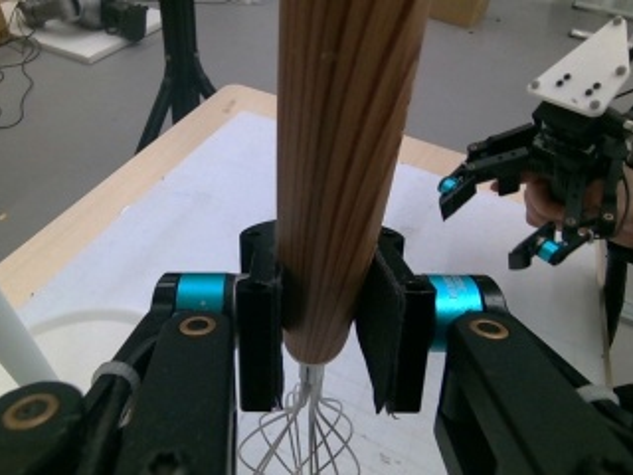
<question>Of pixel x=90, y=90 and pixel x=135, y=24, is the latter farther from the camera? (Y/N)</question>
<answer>Y</answer>
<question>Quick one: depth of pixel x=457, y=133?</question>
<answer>194 cm</answer>
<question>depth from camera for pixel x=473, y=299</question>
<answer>8 cm</answer>
